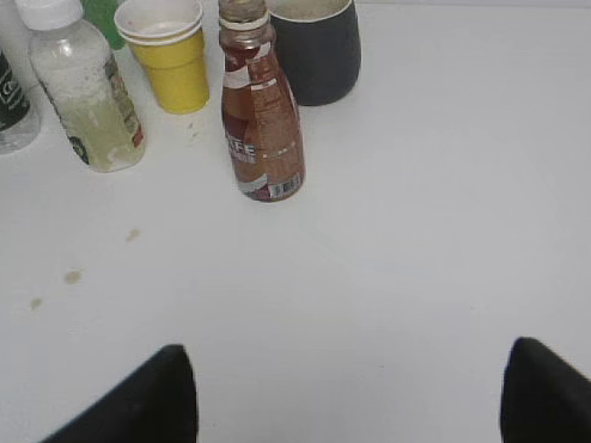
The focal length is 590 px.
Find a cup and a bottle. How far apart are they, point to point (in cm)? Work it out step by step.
Cup: at (316, 30), depth ≈ 47.6 cm
Bottle: at (261, 116), depth ≈ 39.9 cm
Gap in the image plane ≈ 9.4 cm
Depth gap = 47.6 − 39.9 = 7.7 cm
Total distance = √(gap in the image plane² + depth gap²) = √(9.4² + 7.7²) = 12.2 cm
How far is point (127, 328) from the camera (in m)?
0.396
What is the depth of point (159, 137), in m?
0.512
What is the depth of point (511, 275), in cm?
41.6
